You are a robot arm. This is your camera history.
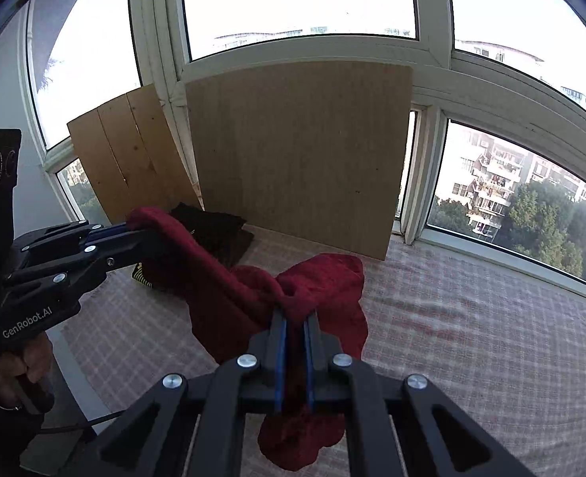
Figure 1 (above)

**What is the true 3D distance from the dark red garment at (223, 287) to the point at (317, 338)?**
5.3 cm

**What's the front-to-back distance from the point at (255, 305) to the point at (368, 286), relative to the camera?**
35.4 cm

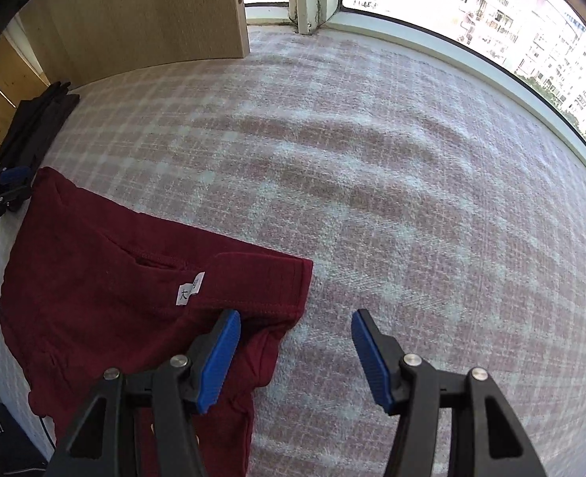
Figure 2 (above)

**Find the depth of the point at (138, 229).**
15.5 cm

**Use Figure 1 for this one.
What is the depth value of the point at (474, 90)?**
27.2 cm

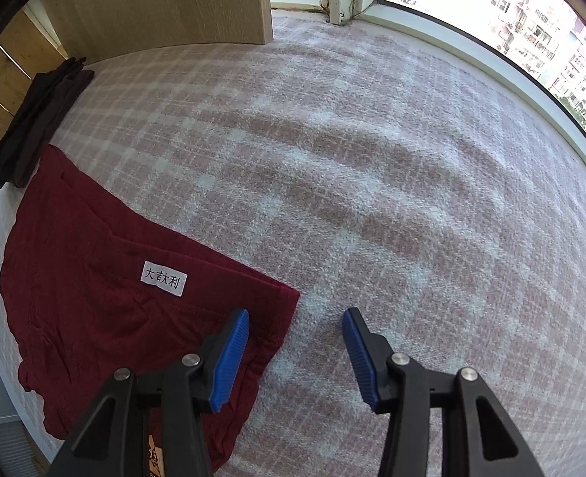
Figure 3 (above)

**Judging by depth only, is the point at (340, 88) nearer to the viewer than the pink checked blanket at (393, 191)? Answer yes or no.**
No

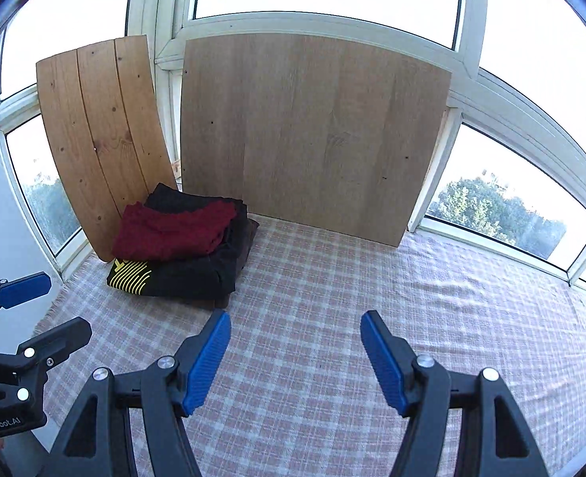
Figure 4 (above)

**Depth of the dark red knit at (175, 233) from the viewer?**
37.8 cm

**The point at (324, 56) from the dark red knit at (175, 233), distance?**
42.0 cm

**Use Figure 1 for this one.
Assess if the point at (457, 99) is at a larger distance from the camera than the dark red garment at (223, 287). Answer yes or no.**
Yes

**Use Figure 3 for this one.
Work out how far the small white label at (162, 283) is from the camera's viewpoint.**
12.4 cm

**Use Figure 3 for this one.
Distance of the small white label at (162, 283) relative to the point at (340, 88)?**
18.3 cm

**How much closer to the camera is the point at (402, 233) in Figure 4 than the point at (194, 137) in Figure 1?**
8.4 cm

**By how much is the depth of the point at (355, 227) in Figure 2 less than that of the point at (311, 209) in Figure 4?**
38.8 cm

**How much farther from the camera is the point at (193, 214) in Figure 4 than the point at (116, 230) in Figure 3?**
28.6 cm

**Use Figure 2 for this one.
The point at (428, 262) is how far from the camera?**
14.0 cm

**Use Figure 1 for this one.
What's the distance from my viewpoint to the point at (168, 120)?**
61.8 cm

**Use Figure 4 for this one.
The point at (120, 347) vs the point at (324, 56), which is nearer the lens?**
The point at (120, 347)

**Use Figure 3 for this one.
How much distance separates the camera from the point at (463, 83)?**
16.1 cm

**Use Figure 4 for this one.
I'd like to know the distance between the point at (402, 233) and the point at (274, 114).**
37.7 cm

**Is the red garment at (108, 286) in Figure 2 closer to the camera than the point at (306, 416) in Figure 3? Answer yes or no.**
No

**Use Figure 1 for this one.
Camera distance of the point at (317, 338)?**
8.5 cm

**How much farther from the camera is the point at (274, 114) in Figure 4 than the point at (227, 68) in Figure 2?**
23.7 cm

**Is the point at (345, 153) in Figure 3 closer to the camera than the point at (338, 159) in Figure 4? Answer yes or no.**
Yes

